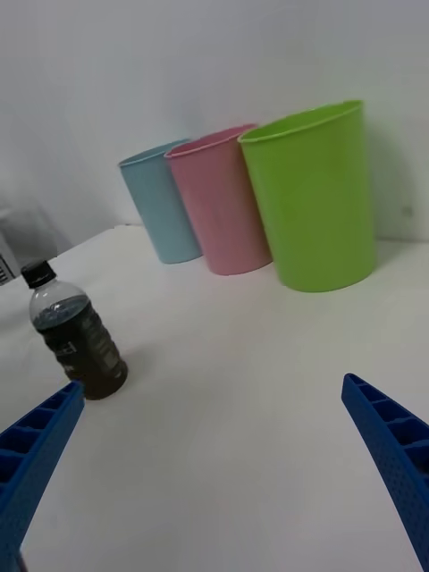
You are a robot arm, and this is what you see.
Of pixel (132,487) and pixel (178,70), is the latter farther from the camera?

yes

Looking at this photo, what's the depth of pixel (196,54)?

about 0.615 metres

the camera and pixel (143,315) less than 1 metre apart?

yes

Is pixel (129,446) more remote from the camera than pixel (270,281)?

no

From where this photo was taken, how far away is pixel (294,298)?

about 0.502 metres

Distance from pixel (270,281) to pixel (294,298)?

about 0.073 metres

